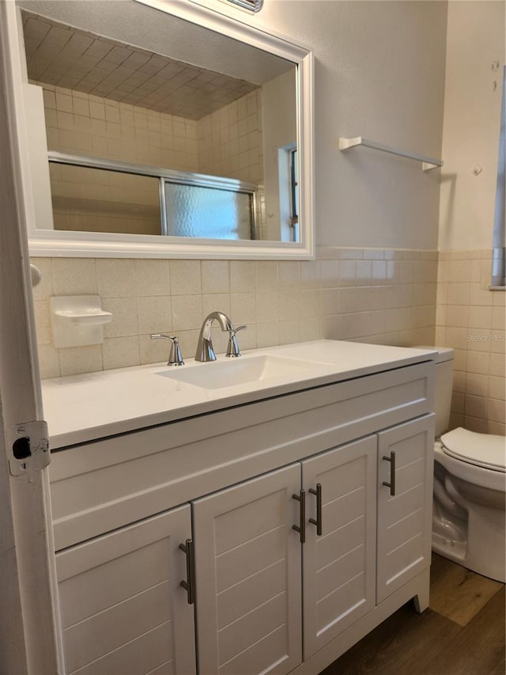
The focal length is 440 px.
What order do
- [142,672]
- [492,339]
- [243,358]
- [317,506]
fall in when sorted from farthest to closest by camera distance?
1. [492,339]
2. [243,358]
3. [317,506]
4. [142,672]

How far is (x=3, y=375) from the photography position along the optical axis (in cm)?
37

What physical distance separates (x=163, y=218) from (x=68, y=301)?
1.22 ft

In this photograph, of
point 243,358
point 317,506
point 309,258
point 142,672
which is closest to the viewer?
point 142,672

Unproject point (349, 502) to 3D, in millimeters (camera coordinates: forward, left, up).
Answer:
(1185, -262, -445)

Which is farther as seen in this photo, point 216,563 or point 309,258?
point 309,258

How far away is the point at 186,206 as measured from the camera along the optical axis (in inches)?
53.1

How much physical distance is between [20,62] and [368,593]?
1.67 metres

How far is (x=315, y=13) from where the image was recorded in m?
1.57

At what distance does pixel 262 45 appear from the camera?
4.71ft

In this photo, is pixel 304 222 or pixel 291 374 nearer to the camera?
pixel 291 374

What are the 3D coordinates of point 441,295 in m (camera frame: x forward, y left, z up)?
(2.23, -0.96, 0.21)

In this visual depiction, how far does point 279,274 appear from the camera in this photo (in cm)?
157

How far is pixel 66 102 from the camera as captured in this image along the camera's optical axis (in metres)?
1.12

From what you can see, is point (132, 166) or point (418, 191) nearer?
point (132, 166)

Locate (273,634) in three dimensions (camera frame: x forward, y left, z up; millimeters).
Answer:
(1031, -49, -699)

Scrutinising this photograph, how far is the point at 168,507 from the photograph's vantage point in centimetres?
83

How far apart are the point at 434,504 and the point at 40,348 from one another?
1687mm

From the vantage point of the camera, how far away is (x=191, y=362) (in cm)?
131

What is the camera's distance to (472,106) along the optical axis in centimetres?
204

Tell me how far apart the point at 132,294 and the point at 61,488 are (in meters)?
0.66

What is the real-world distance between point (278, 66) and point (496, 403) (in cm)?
171

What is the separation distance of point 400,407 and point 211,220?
0.82m
